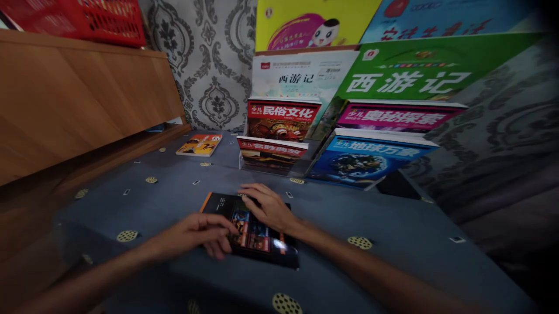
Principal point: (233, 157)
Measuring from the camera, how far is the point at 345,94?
27.3cm

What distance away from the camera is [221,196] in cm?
36.3

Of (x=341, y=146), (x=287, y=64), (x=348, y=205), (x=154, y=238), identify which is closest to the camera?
(x=154, y=238)

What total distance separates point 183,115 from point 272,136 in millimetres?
594

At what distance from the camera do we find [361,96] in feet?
0.888

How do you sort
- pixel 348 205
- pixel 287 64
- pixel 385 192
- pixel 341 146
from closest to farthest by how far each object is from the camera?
pixel 287 64 < pixel 341 146 < pixel 348 205 < pixel 385 192

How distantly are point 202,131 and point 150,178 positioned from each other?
472 millimetres

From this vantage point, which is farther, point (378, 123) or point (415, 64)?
point (378, 123)

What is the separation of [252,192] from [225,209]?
0.324 feet

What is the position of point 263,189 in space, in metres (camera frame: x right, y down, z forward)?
(0.064, 0.091, 0.291)

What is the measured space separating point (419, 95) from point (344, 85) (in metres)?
0.124

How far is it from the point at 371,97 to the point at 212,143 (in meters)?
0.504

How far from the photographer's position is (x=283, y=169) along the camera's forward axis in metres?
0.424

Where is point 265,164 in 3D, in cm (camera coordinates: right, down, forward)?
(10.1, 3.0, 42.6)

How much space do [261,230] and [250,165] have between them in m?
0.241

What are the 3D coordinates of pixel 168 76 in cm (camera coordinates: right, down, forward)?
(-28.3, -46.7, 60.5)

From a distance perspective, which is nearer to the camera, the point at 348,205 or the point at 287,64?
the point at 287,64

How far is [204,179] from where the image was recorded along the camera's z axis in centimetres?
42.8

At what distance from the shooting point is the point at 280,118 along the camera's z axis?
0.315 metres

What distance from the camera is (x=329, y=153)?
31.7 cm

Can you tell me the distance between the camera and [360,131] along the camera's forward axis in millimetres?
282

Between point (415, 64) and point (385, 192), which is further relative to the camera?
point (385, 192)

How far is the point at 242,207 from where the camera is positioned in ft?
1.077
